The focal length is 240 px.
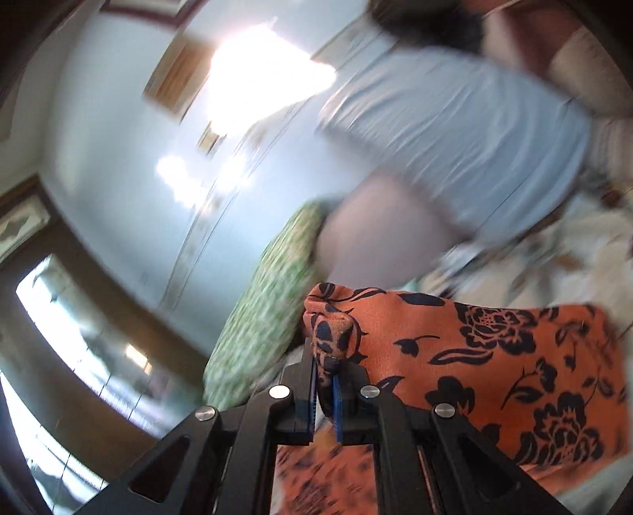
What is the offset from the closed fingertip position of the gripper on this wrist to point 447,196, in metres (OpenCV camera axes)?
(0.201, -0.169, 0.207)

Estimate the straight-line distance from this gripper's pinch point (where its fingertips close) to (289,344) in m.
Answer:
0.543

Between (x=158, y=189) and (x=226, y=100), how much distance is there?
49.5 centimetres

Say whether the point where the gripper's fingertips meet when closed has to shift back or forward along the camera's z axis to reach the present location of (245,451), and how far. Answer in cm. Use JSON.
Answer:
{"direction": "back", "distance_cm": 8.1}

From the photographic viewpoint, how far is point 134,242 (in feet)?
3.308

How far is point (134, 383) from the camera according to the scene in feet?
2.876

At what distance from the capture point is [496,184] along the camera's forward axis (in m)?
0.266

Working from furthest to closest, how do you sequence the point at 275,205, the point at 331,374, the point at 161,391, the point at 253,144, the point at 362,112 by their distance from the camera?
1. the point at 161,391
2. the point at 275,205
3. the point at 253,144
4. the point at 362,112
5. the point at 331,374

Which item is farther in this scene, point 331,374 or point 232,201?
point 232,201

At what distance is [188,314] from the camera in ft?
4.031

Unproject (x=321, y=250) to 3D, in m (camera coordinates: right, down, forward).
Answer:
(0.001, -0.072, 0.609)

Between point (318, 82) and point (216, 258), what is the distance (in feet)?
2.596

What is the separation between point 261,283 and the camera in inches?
24.29

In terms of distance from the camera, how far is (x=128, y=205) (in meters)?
0.885

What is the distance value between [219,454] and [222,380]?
729mm

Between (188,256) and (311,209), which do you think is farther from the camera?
(188,256)

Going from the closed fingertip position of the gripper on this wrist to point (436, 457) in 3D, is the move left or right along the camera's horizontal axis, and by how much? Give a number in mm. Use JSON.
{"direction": "right", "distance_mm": 32}

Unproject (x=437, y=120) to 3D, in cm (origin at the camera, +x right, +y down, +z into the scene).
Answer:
(20.3, -27.7, 32.2)

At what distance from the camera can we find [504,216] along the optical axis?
0.265m

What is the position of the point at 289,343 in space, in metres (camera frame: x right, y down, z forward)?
(-0.087, 0.173, 0.641)

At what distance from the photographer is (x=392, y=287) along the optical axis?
51.9 cm

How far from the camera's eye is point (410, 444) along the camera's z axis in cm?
5.1

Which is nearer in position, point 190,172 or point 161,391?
point 190,172

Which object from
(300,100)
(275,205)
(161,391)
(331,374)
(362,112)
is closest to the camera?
(331,374)

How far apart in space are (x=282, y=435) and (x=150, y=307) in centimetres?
147.9

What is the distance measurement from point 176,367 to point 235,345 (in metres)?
0.751

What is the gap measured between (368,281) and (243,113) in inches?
26.17
